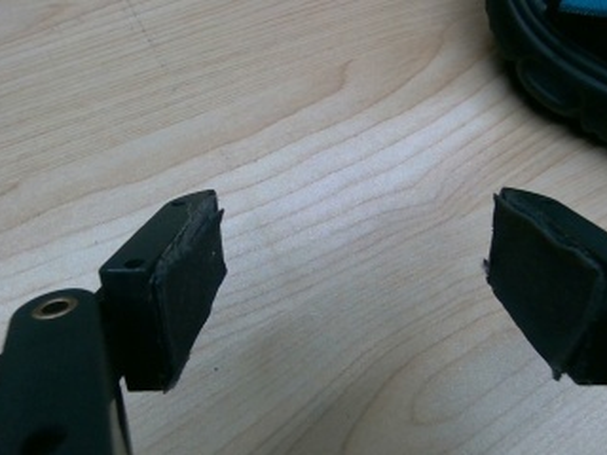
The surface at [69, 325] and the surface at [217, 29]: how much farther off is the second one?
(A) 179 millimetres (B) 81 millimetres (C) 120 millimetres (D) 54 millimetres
C
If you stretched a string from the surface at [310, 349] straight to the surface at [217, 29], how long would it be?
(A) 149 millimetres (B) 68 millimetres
A
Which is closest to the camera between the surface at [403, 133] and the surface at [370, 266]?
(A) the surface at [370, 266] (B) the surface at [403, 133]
A
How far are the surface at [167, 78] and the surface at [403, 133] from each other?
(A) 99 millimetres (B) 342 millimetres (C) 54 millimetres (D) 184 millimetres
A
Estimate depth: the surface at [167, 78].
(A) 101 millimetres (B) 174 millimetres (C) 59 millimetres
B
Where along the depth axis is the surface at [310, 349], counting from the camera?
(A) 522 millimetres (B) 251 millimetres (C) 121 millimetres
C
